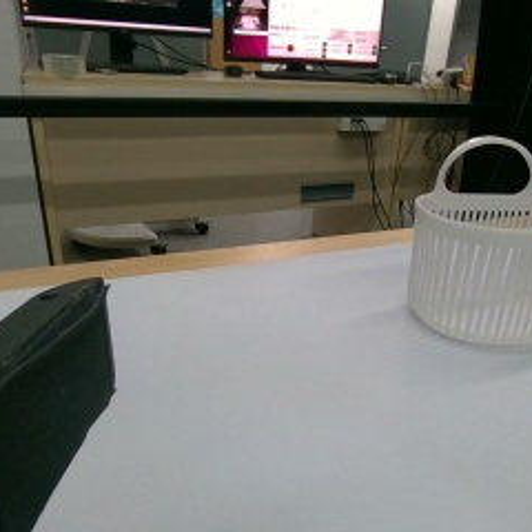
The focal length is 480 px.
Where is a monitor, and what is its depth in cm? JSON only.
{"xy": [300, 34], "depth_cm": 175.3}
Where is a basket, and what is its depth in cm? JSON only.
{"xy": [502, 247], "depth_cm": 32.2}
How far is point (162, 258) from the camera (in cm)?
53.4
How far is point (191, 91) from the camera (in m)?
1.373
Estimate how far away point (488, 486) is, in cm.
24.0
